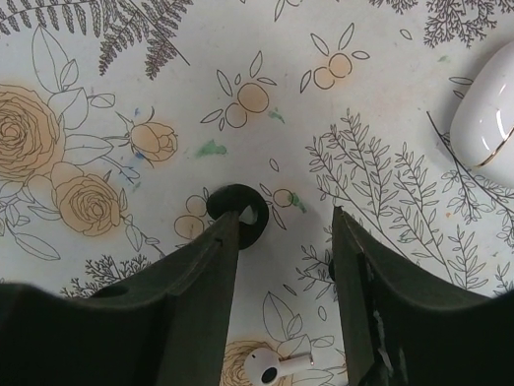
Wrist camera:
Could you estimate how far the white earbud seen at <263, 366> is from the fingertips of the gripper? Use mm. 69 millimetres
